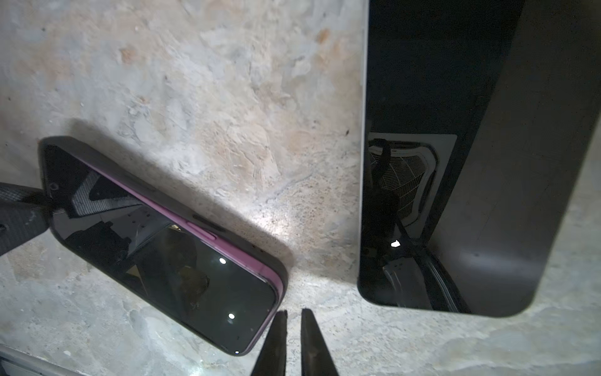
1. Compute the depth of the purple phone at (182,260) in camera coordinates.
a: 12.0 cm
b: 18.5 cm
a: 12.0 cm
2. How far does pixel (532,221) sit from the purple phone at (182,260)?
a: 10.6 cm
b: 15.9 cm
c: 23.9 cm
b: 15.9 cm
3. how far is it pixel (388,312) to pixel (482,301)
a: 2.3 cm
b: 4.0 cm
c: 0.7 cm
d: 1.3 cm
b: 4.0 cm
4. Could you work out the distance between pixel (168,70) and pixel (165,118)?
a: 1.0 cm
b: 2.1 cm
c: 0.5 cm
b: 2.1 cm
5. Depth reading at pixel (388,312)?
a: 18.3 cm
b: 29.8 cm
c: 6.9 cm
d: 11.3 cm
d: 11.3 cm
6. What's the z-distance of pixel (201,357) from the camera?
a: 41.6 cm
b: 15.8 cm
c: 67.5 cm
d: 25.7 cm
b: 15.8 cm
